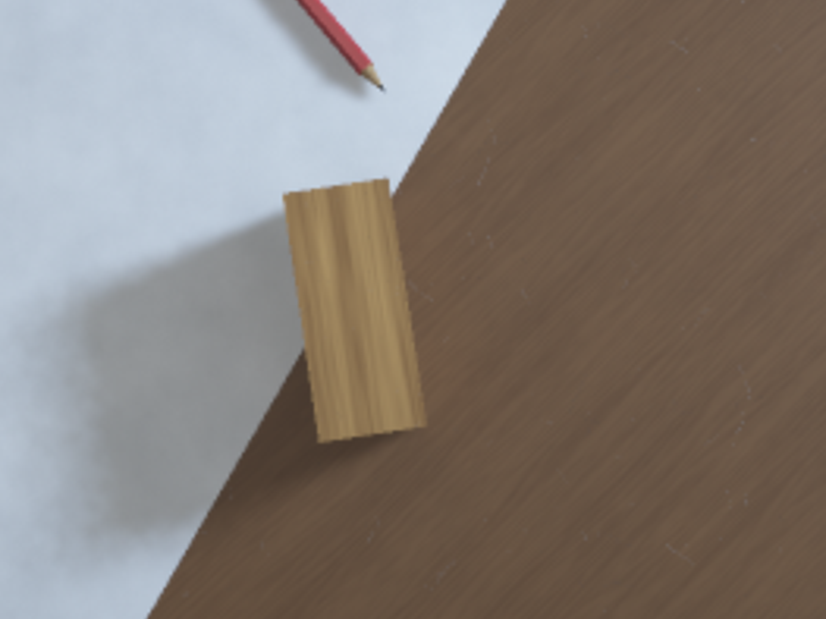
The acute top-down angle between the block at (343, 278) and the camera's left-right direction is 81°.
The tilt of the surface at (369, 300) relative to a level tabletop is 0°.
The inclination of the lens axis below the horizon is 87°.
